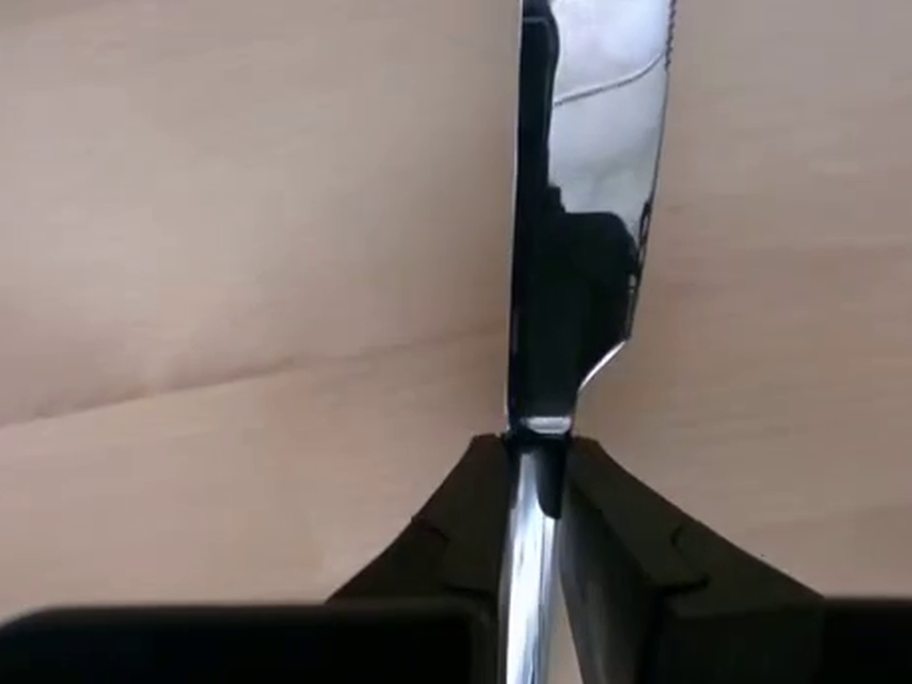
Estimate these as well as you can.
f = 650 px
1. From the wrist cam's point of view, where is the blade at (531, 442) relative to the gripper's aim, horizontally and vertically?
left: 0.1 inches / up: 0.3 inches
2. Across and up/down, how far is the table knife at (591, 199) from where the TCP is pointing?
right: 0.2 inches / up: 1.7 inches
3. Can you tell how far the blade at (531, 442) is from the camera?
4.0 inches
